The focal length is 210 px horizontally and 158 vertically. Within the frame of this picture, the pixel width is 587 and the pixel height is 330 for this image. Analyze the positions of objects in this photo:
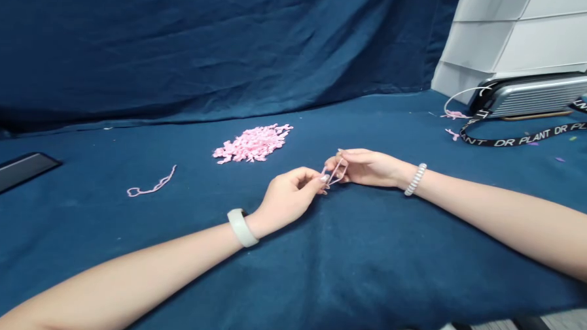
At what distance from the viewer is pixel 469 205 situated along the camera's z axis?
23.6 centimetres

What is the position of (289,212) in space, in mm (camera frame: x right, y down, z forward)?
(-3, 79, 277)

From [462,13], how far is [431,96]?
28.2 centimetres

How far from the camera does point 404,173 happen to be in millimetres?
282

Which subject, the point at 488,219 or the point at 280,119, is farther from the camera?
the point at 280,119

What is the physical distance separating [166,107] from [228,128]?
1.001 feet

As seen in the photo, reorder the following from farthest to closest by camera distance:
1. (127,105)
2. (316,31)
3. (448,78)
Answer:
(127,105) > (448,78) > (316,31)

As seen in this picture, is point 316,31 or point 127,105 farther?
point 127,105

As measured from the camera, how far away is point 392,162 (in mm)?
284

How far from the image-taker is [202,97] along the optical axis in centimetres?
66.8

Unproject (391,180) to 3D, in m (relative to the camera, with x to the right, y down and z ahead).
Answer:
(0.148, 0.031, 0.300)

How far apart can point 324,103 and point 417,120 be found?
0.964ft

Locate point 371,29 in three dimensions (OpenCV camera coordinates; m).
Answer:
(0.196, -0.460, 0.451)

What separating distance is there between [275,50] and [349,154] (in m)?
0.477

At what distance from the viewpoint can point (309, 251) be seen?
0.894ft

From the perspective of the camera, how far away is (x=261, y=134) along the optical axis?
1.675 feet

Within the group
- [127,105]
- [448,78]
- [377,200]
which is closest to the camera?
[377,200]

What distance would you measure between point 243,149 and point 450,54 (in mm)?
667

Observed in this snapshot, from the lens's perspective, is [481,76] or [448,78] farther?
[448,78]

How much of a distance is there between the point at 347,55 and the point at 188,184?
56.3 centimetres

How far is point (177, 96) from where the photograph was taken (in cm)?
65.1

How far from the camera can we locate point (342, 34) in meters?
0.465

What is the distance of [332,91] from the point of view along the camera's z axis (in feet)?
1.962
